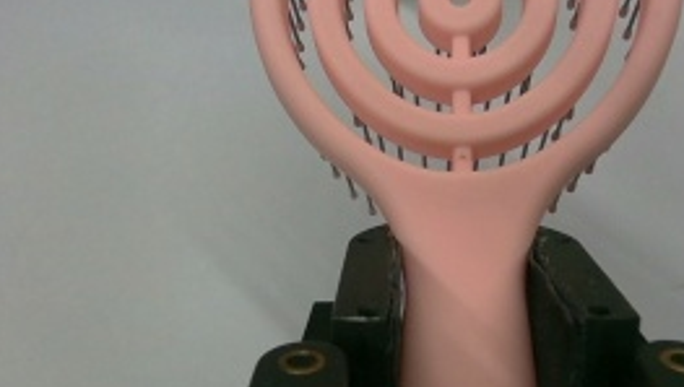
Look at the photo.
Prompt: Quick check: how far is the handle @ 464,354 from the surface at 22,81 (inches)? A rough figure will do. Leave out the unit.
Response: 10

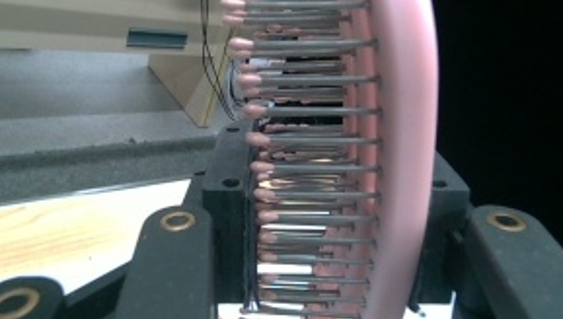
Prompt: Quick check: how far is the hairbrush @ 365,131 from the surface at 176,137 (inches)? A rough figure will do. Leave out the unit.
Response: 64

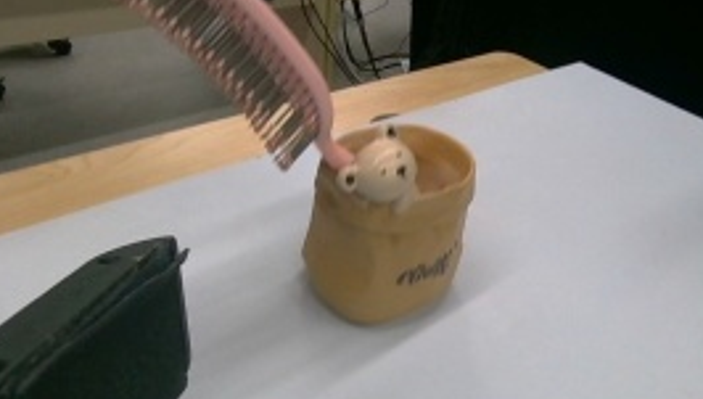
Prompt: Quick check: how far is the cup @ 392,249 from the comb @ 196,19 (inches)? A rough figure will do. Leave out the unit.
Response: 5

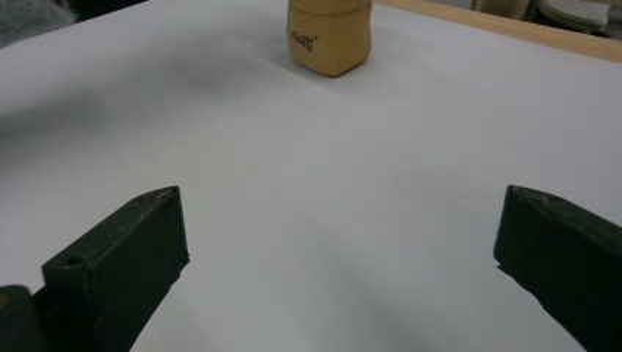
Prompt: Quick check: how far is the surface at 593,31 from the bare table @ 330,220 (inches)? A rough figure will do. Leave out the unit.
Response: 73

